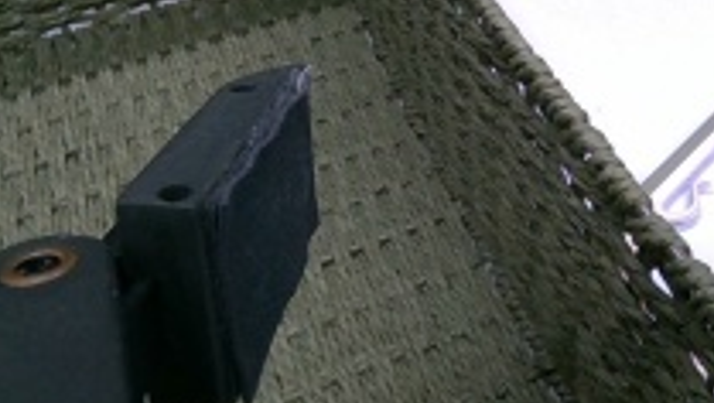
- Estimate depth: point (66, 114). Report lengths in centimeters. A rough figure will do.
- 37 cm
- Estimate depth: point (261, 148). Report lengths in centimeters. A rough figure will do.
- 9 cm
- Estimate depth: point (671, 110). Report lengths in centimeters. A rough figure will do.
- 31 cm
